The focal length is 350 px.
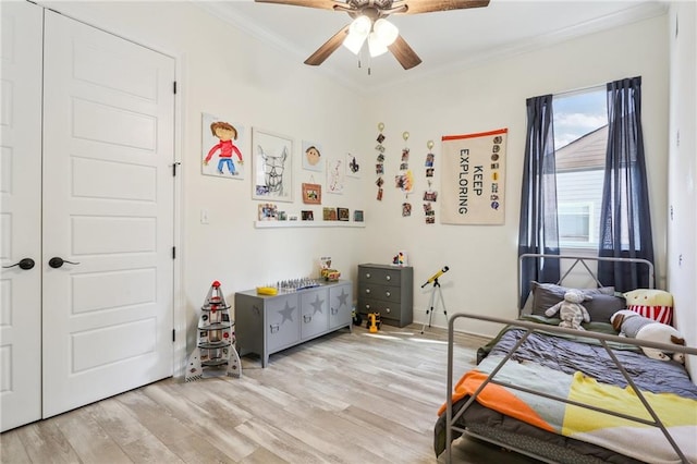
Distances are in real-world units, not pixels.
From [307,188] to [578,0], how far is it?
2.92 metres

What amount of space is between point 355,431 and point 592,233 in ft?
9.20

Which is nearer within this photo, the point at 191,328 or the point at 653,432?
the point at 653,432

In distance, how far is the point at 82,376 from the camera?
2.26 m

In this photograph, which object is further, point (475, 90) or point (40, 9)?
point (475, 90)

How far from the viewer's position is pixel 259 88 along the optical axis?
11.1 ft

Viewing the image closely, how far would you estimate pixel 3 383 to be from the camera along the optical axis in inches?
77.2

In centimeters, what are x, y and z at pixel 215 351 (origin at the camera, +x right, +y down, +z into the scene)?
(-109, 98, 288)

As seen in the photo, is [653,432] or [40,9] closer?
[653,432]

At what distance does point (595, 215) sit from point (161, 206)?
3.74m

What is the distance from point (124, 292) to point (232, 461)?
142cm

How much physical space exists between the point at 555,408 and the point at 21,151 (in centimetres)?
308

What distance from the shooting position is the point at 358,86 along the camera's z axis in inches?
180

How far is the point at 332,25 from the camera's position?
3213 mm

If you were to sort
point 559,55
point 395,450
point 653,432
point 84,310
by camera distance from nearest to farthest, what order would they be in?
point 653,432, point 395,450, point 84,310, point 559,55

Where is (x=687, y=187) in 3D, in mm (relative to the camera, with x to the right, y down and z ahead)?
(1874, -244, 1944)

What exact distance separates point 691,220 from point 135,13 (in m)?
3.68

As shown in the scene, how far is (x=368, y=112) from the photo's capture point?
475 cm

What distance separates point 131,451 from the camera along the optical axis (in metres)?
1.81

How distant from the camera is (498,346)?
2412 millimetres

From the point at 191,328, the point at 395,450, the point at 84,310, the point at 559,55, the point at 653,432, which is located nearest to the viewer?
the point at 653,432

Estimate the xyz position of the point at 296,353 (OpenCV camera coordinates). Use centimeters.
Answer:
(-48, 112, 323)

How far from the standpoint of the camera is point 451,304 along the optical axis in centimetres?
405
